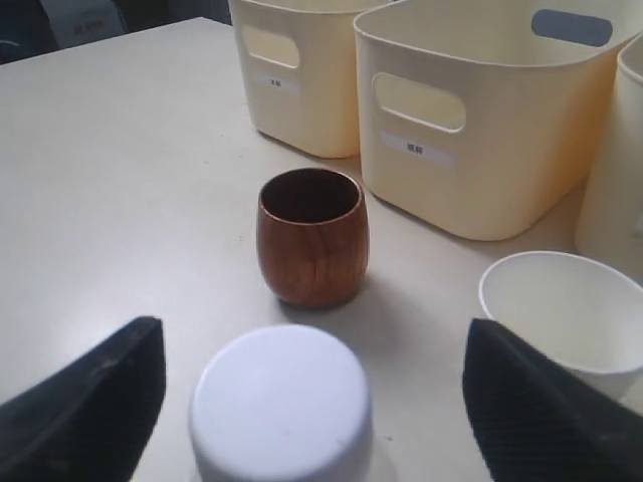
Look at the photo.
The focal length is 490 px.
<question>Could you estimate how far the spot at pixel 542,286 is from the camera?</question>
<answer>about 25.5 cm</answer>
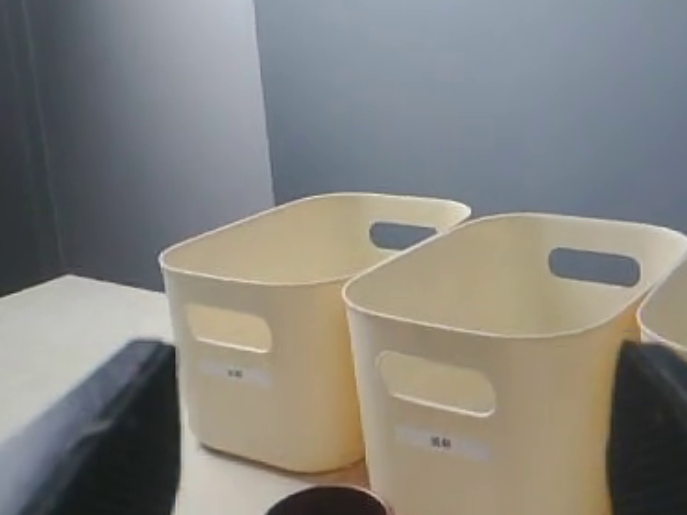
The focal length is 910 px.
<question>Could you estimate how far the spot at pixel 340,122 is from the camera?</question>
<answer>about 132.8 cm</answer>
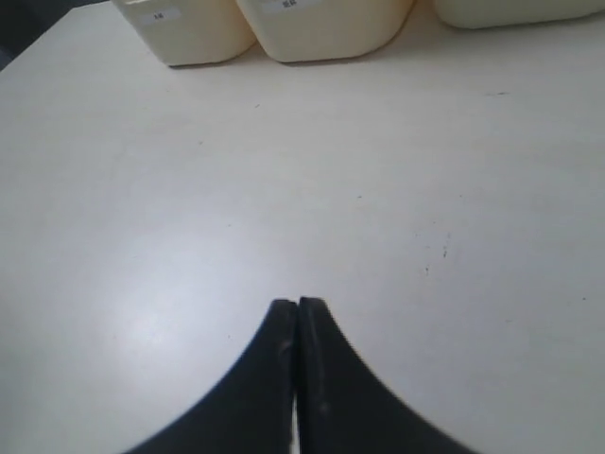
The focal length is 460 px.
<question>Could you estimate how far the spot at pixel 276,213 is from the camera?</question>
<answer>about 35.9 cm</answer>
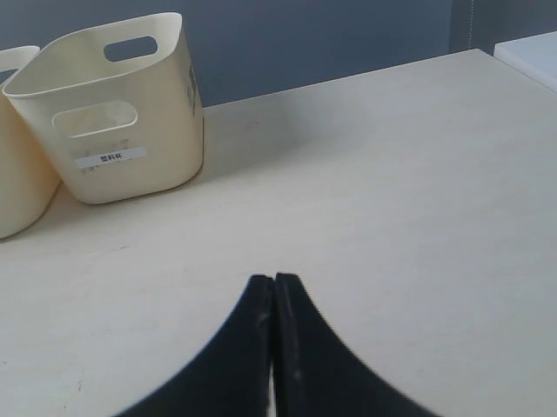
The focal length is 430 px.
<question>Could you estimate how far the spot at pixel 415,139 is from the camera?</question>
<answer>about 48.9 cm</answer>
